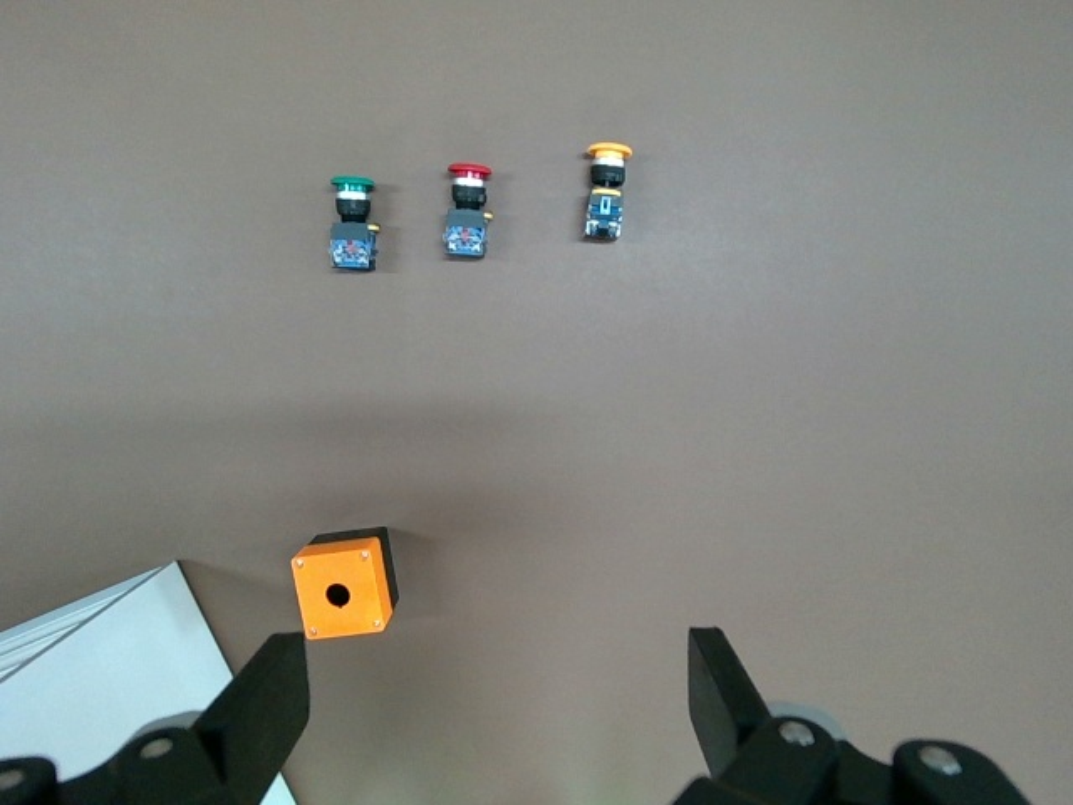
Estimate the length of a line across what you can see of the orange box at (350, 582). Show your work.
True size ≈ 8.7 cm
Endpoints: (297, 591), (395, 576)
Size in pixels = √((395 - 297)² + (591 - 576)²) = 99 px
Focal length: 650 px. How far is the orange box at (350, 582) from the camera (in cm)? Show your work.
Distance = focal length × true size / size in pixels = 650 × 8.7 / 99 = 57.1 cm
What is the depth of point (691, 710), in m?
0.15
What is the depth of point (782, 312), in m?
0.59
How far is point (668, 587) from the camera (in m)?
0.63
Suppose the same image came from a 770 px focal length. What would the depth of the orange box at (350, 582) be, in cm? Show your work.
Distance = focal length × true size / size in pixels = 770 × 8.7 / 99 = 67.7 cm
